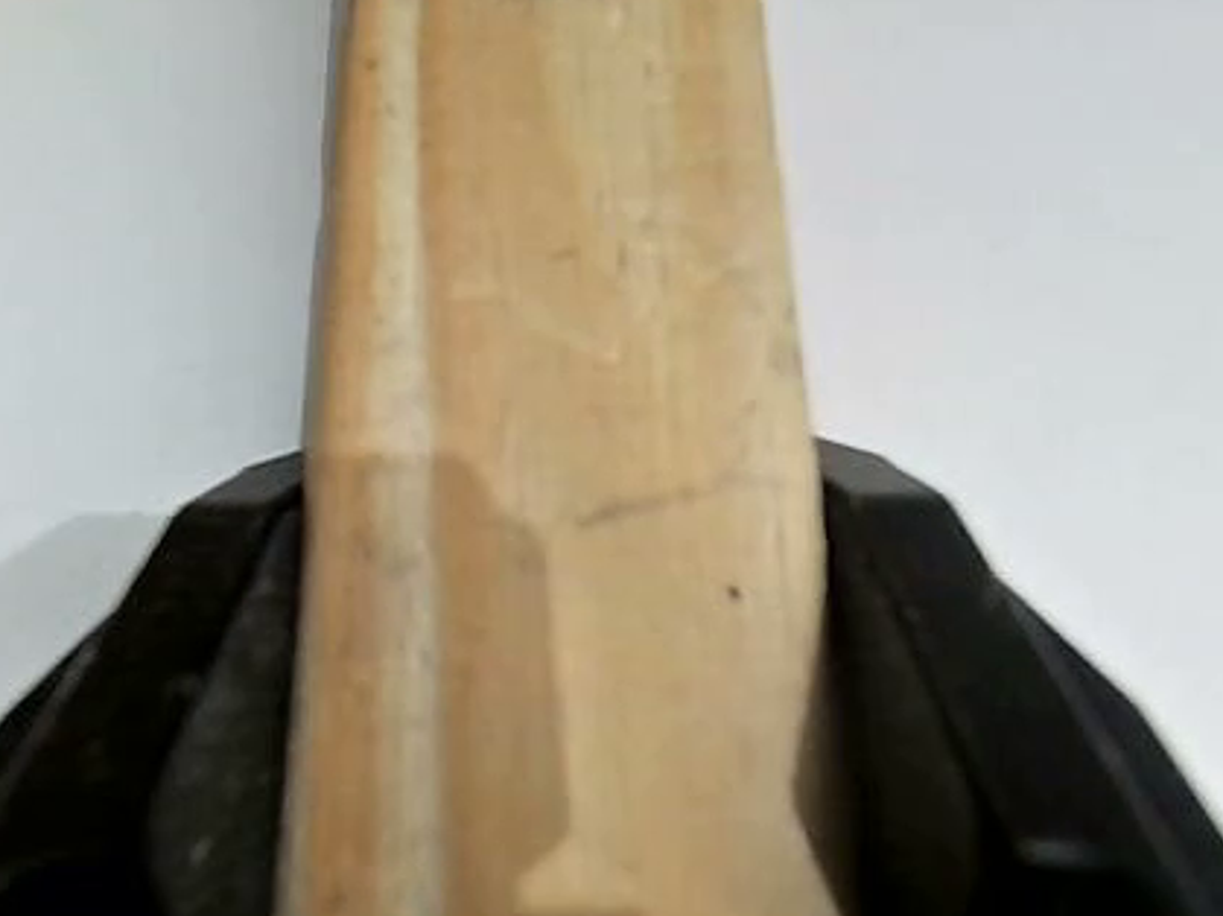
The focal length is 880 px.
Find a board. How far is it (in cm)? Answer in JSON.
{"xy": [561, 818], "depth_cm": 6.6}
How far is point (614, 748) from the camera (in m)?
0.07
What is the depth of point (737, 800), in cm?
6.7
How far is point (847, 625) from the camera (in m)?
0.07
